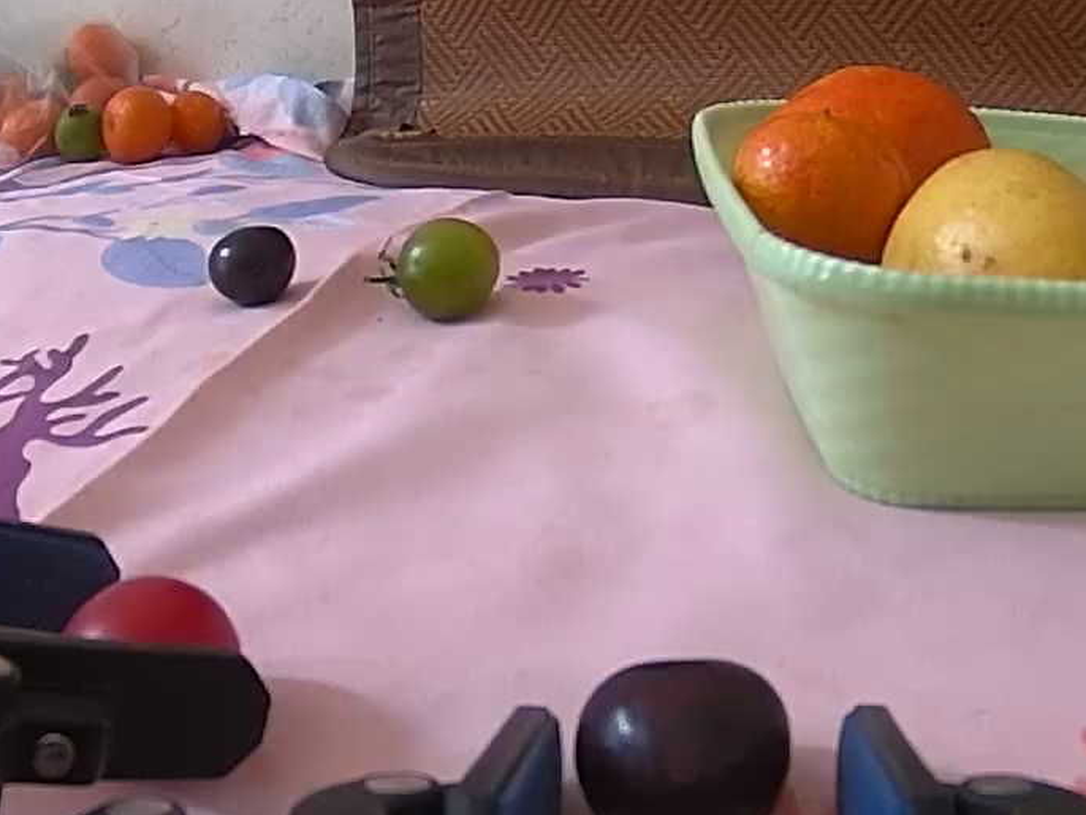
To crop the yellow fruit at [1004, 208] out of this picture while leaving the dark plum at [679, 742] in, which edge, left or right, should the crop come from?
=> Right.
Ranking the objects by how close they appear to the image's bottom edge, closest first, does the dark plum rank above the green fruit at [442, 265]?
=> Yes.
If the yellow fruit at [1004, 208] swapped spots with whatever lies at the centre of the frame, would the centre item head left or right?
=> Right.
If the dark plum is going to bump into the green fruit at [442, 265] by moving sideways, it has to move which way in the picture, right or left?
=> Left.
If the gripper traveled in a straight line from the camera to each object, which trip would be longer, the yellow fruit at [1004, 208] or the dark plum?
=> The yellow fruit.
